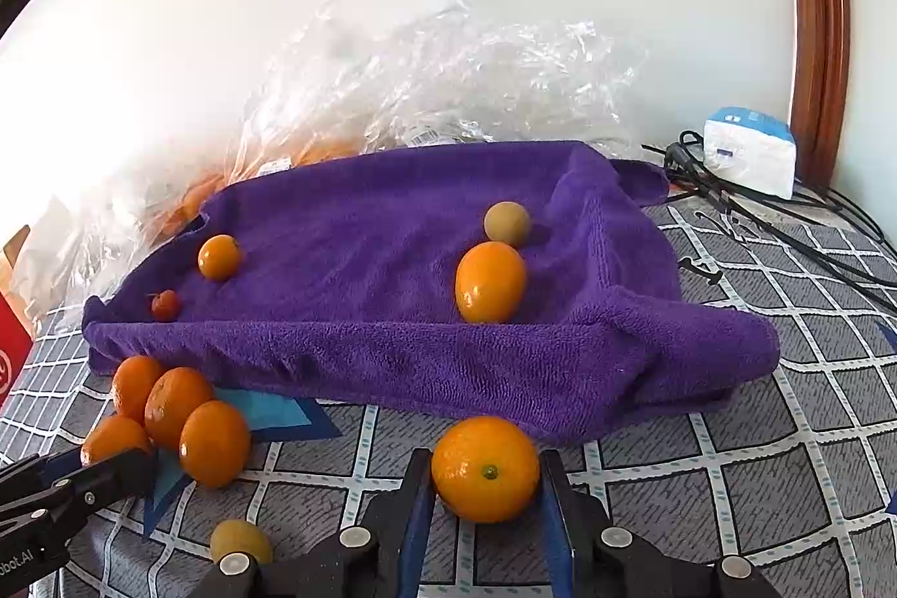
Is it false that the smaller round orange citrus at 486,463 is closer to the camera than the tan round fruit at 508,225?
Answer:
No
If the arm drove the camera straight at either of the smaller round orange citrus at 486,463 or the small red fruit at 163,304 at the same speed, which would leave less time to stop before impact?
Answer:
The smaller round orange citrus
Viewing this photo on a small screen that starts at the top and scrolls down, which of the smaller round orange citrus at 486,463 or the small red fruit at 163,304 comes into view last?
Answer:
The smaller round orange citrus
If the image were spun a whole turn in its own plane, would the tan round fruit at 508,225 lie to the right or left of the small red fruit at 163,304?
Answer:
Right
